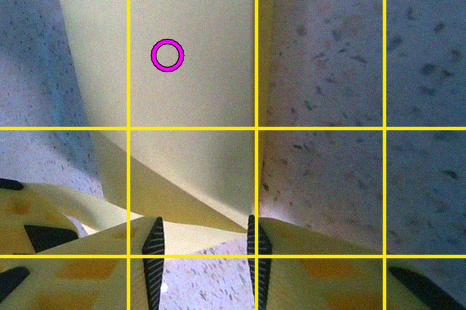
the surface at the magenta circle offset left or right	Left by 1.2 cm
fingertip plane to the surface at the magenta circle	3.4 cm
